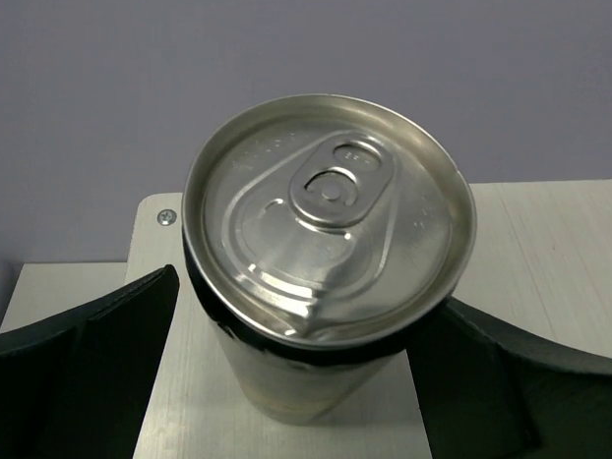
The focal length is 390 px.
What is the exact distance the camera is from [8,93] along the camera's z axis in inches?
12.98

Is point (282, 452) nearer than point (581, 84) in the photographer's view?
Yes

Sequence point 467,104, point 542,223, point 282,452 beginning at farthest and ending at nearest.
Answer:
point 467,104, point 542,223, point 282,452

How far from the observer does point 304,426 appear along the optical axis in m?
0.181

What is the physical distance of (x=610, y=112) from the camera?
14.87 inches

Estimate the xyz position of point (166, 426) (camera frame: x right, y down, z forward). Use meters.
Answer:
(-0.066, 0.093, 0.178)

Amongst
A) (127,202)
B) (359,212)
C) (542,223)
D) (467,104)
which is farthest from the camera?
(127,202)

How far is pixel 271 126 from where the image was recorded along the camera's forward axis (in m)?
0.084

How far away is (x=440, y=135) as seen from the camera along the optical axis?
15.58 inches

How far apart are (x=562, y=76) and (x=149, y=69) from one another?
35.6 cm

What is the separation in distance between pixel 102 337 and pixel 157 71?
0.929 ft

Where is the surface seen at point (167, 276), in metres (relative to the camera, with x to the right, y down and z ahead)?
(-0.050, 0.017, 0.140)

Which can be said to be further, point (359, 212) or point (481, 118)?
point (481, 118)

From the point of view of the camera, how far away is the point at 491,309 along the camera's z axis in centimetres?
21.6

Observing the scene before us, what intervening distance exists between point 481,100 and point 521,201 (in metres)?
0.147

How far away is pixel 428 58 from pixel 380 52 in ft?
0.137

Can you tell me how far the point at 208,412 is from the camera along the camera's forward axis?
182mm

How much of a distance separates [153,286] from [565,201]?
0.858ft

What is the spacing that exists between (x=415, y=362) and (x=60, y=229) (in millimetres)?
546

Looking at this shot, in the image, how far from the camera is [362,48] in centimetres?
30.8

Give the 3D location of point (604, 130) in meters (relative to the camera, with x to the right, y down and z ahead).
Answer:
(0.309, -0.103, 0.398)

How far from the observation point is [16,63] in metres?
0.305
